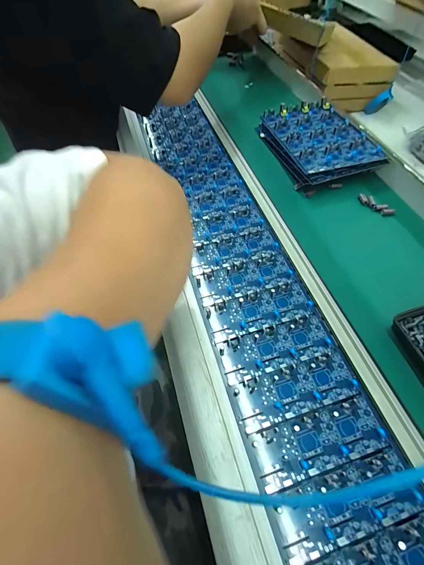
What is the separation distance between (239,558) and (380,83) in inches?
38.28

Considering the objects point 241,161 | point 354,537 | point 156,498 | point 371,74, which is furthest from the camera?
point 371,74

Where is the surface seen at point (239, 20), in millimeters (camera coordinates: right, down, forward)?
(53, -506, 528)

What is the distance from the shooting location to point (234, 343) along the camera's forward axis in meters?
0.321

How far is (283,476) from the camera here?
0.827 ft

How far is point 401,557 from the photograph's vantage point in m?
0.221

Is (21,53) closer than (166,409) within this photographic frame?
No

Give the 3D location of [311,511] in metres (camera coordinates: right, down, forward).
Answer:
(0.087, 0.199, 0.239)

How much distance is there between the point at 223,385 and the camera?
295mm

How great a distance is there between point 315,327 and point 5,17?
0.718m

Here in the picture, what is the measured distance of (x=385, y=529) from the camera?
230mm

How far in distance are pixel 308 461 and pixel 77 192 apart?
298 millimetres

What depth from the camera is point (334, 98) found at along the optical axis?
0.726 m

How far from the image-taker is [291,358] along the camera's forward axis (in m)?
0.309

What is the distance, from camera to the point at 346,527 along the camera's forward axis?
232mm

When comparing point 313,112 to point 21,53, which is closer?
point 313,112

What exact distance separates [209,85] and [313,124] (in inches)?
11.44

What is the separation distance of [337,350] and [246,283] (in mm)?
134

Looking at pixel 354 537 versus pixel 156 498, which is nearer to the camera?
pixel 354 537

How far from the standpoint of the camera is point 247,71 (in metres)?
0.669

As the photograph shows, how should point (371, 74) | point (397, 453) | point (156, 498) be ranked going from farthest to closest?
point (371, 74) > point (156, 498) > point (397, 453)

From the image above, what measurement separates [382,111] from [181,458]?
3.200 feet

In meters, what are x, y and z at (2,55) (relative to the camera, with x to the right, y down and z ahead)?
(-0.425, -0.461, 0.555)
